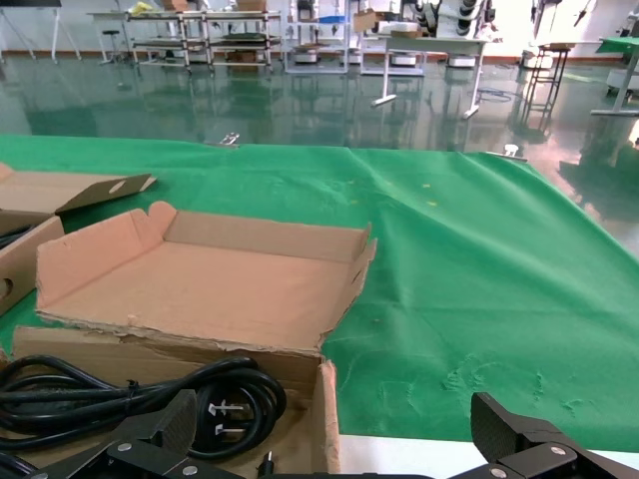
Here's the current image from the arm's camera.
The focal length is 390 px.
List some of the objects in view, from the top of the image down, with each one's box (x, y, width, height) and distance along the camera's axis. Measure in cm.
white metal rack: [282, 0, 69, 74], 437.7 cm
open cardboard box: [352, 8, 25, 25], 311.3 cm
white metal rack: [202, 11, 79, 60], 439.2 cm
white folding table: [88, 11, 42, 52], 465.6 cm
white metal rack: [127, 12, 83, 62], 480.7 cm
white metal rack: [359, 35, 68, 41], 433.9 cm
white folding table: [371, 37, 116, 82], 273.4 cm
green tablecloth: [0, 137, 639, 314], 39.8 cm
open cardboard box: [0, 164, 155, 151], 48.1 cm
open cardboard box: [14, 202, 362, 275], 34.3 cm
black power cable: [0, 226, 36, 23], 39.0 cm
black power cable: [0, 355, 287, 105], 25.2 cm

